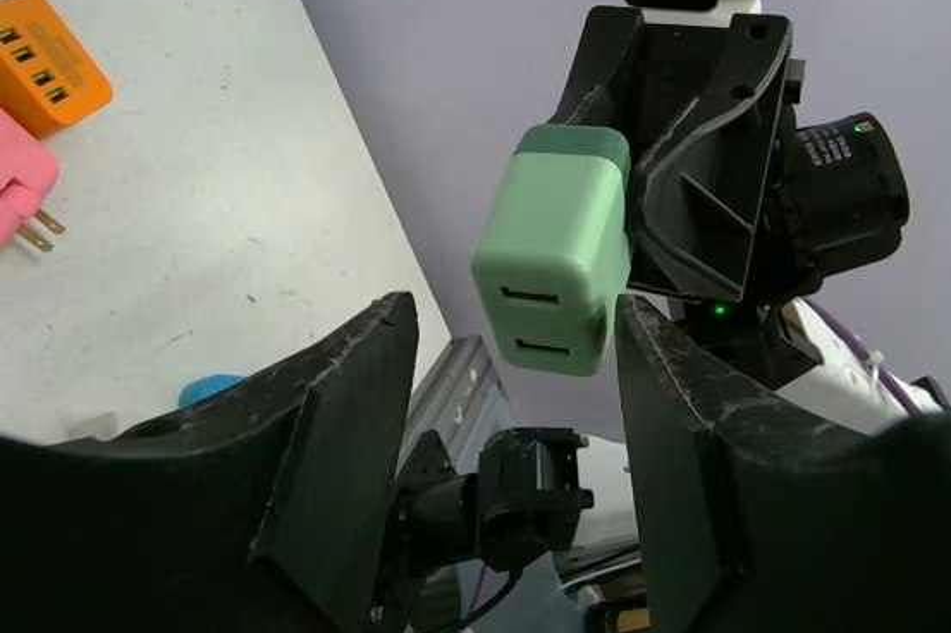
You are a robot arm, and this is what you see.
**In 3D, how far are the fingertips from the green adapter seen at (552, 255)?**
Around 22 mm

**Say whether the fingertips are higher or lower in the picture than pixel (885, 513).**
Higher

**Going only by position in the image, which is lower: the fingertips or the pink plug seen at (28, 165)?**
The fingertips

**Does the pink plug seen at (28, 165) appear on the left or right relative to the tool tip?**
Left

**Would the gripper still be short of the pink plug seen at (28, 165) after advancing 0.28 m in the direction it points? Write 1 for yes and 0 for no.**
0

